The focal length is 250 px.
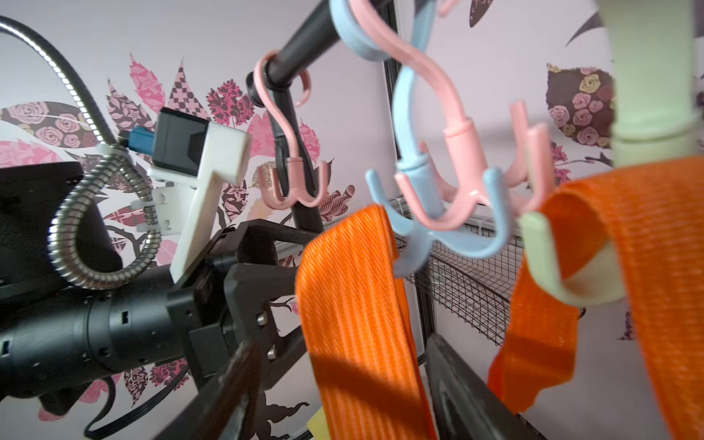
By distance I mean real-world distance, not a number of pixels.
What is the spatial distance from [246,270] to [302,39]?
0.132 m

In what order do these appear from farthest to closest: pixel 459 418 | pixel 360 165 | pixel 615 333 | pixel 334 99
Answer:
pixel 360 165 > pixel 334 99 > pixel 615 333 > pixel 459 418

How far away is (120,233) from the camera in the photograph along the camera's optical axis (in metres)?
0.437

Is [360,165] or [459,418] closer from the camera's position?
[459,418]

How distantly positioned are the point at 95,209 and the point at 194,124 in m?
0.083

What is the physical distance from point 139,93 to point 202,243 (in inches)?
16.42

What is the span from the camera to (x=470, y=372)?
7.3 centimetres

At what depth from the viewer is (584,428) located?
1.472 ft

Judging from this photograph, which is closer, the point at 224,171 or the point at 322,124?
the point at 224,171

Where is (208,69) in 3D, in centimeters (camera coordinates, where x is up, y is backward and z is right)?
(24.4, -45.5, -24.8)

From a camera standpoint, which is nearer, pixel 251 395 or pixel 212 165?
pixel 251 395

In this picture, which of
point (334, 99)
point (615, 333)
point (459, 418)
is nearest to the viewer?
point (459, 418)

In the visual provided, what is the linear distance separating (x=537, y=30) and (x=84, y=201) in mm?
527

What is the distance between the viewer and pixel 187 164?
0.146 meters

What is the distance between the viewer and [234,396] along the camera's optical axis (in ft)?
0.243

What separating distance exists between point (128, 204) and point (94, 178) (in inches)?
14.57

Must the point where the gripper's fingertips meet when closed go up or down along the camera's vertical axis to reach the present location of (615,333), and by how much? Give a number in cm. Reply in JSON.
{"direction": "down", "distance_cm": 12.3}

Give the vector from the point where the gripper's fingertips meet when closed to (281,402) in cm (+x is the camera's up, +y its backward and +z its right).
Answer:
(-39.8, -52.7, -15.7)

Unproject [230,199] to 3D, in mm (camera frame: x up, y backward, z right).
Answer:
(24, -500, -228)

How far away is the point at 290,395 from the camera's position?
62.9 centimetres

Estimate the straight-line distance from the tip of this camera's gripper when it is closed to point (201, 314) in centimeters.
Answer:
8.7

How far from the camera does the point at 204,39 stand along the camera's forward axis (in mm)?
445

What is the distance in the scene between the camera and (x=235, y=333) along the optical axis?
13.6 cm

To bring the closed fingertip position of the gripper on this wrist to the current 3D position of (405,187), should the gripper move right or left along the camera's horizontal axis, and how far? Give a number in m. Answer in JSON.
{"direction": "right", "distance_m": 0.029}

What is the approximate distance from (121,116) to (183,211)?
1.321 ft

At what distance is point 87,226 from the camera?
0.480ft

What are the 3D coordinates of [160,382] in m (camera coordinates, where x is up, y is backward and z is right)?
(-0.325, -0.503, -0.371)
